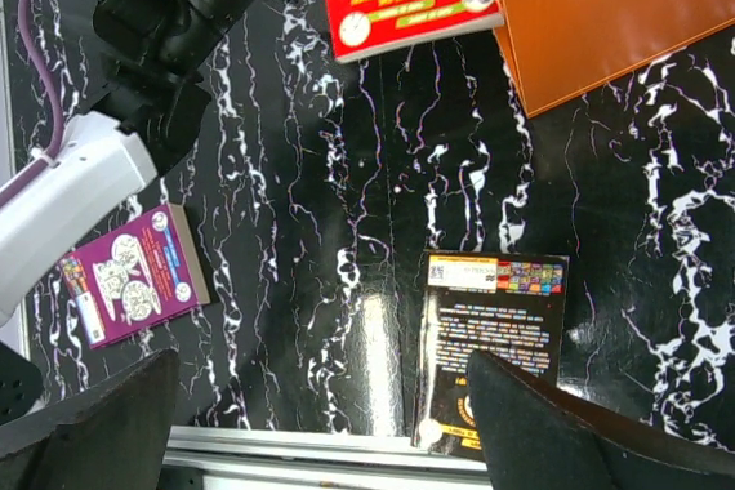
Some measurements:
If the picture were mirrored vertically, on which side of the black book at <498, 304> would the purple-backed book at <134, 279> show up, right or left?
left
Moving from the purple-backed book at <134, 279> to the black book at <498, 304>, does the horizontal pixel coordinate increase?
yes
